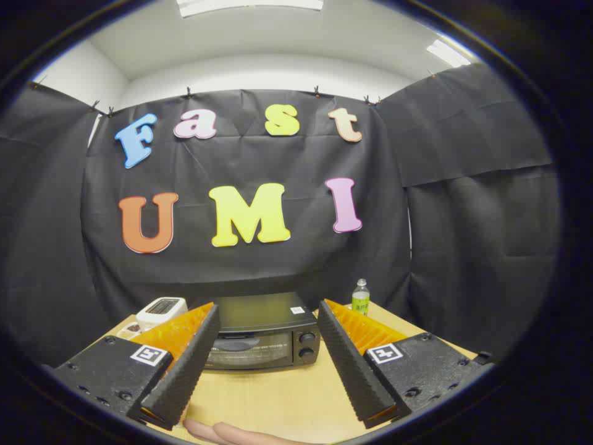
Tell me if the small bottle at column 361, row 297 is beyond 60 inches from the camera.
Nope
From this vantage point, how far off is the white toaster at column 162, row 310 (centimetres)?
48.2
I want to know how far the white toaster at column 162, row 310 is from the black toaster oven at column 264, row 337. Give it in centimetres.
37.3
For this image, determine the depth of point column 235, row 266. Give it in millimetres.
833
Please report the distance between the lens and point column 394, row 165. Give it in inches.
45.7
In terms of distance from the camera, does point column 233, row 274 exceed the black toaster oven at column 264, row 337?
Yep
